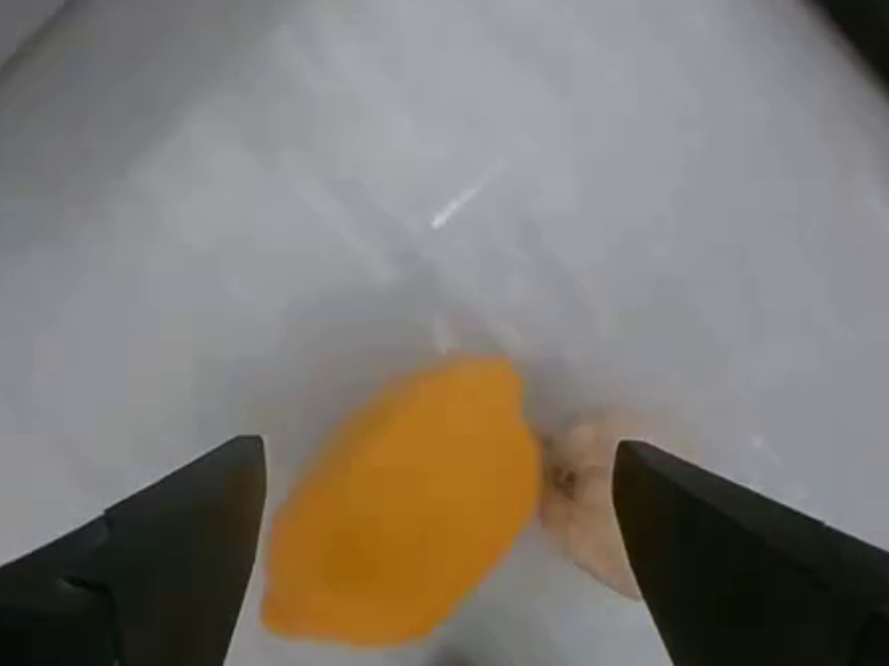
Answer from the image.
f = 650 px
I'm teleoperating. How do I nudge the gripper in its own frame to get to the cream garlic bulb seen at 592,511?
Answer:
In the gripper's frame, the offset from the fingertips to the cream garlic bulb seen at 592,511 is 38 mm to the right, 31 mm down and 30 mm forward.
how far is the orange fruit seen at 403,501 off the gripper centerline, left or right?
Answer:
Seen from the wrist camera, the orange fruit seen at 403,501 is offset from the fingertips by 7 mm to the left.
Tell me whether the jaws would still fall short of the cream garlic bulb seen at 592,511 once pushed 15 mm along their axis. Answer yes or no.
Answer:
Yes
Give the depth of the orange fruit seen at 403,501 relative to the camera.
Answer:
The camera's distance to the orange fruit seen at 403,501 comes out to 129 mm.
